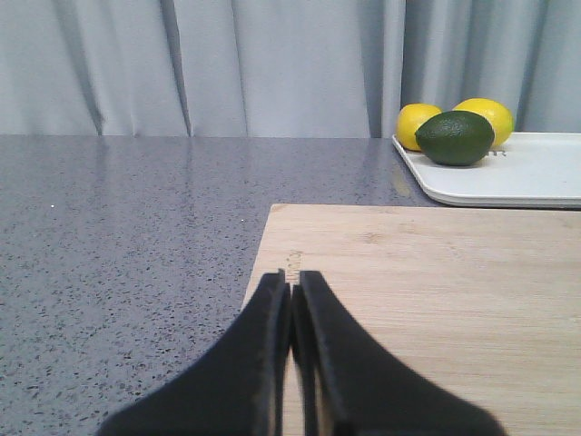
farther one between the spot at pixel (x=457, y=83) and the spot at pixel (x=238, y=203): the spot at pixel (x=457, y=83)
the spot at pixel (x=315, y=410) depth: 8.0 cm
depth order the spot at pixel (x=319, y=260) vs the spot at pixel (x=418, y=63) - farther: the spot at pixel (x=418, y=63)
